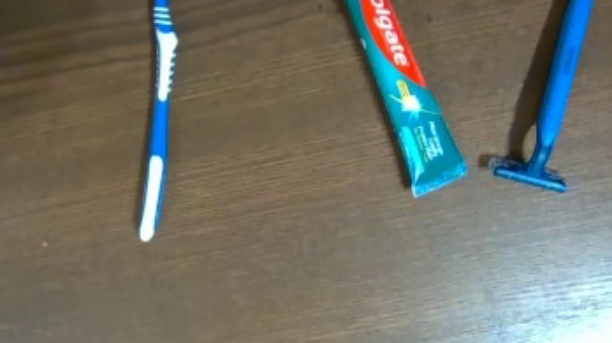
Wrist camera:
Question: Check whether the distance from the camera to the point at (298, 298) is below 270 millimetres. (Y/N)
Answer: N

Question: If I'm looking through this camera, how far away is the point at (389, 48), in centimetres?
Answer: 30.9 centimetres

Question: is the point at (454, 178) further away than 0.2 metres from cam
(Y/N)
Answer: Y

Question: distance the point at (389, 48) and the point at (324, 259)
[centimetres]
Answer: 12.4 centimetres

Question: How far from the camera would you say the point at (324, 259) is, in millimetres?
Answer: 332 millimetres

